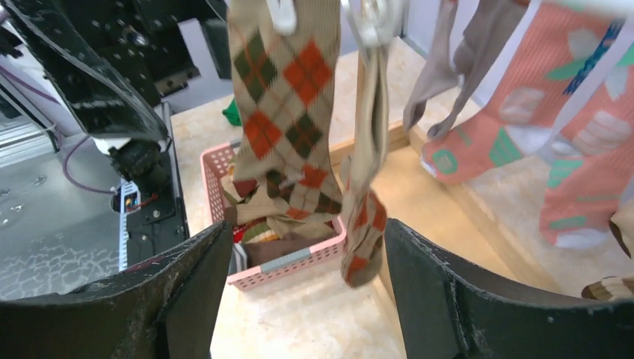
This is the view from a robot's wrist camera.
<question>The sock at (502, 134), relative to the gripper: left side or right side? Reply in plain English.</question>
<answer>Confirmed: right.</answer>
<question>How far ahead along the tool axis is the sock at (502, 134) from the TCP, in cm? Roughly is fine. Reply in plain English.</question>
<answer>Close to 26 centimeters.</answer>
